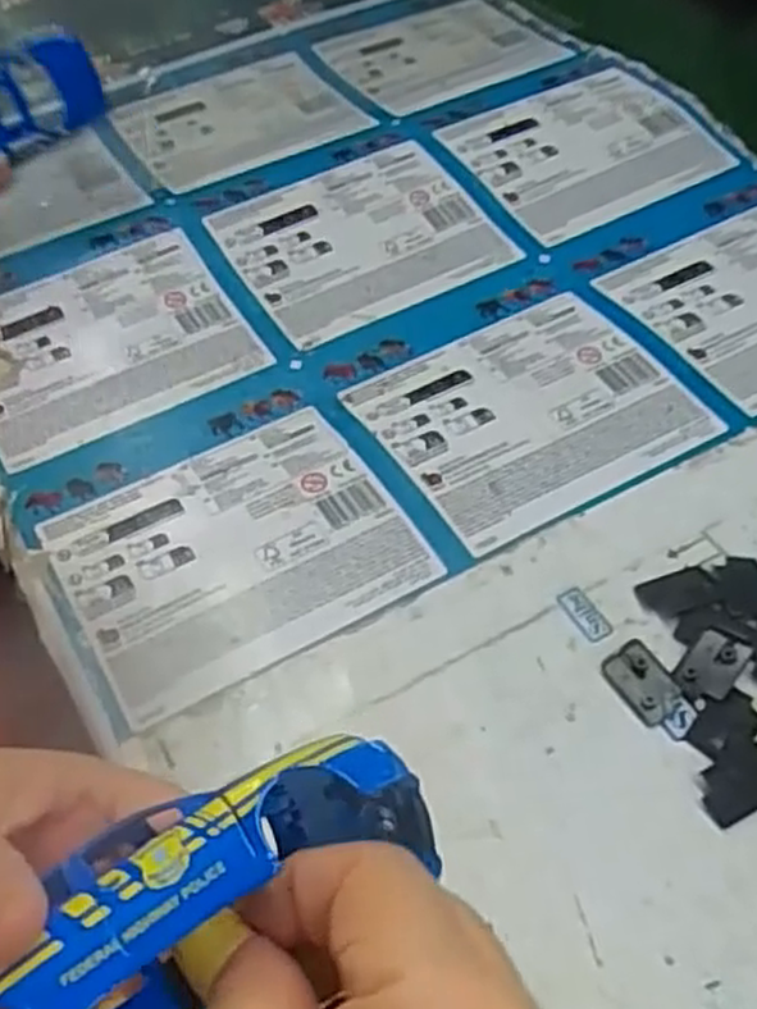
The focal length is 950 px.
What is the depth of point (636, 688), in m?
0.333
